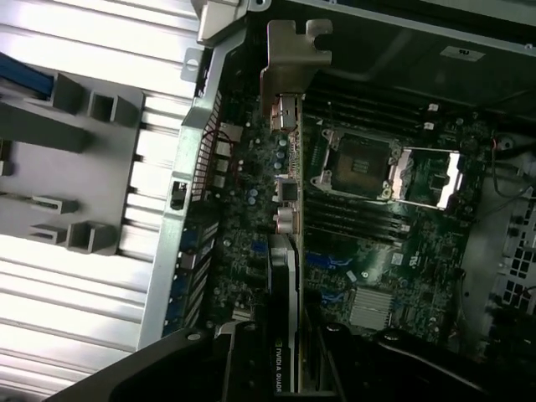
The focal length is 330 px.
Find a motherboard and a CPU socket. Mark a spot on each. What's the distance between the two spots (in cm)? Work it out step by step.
Motherboard: at (383, 239), depth ≈ 37.9 cm
CPU socket: at (360, 161), depth ≈ 37.6 cm
Gap in the image plane ≈ 9.4 cm
Depth gap = 37.9 - 37.6 = 0.3 cm
Distance = √(gap in the image plane² + depth gap²) = √(9.4² + 0.3²) = 9.4 cm
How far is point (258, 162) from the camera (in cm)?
38.0
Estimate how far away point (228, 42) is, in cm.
24.2
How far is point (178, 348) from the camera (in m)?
0.093
